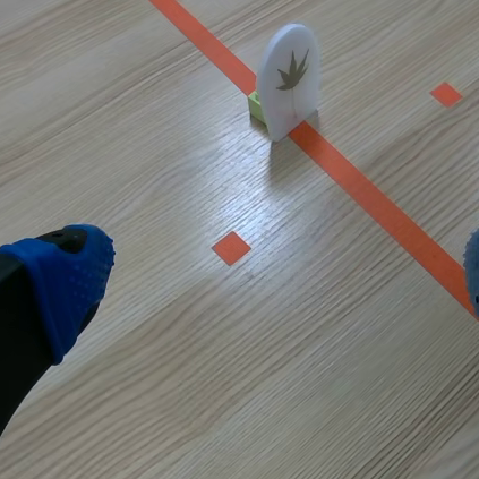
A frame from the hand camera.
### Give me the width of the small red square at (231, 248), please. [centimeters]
2.0 centimeters

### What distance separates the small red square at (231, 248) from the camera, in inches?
12.3 inches

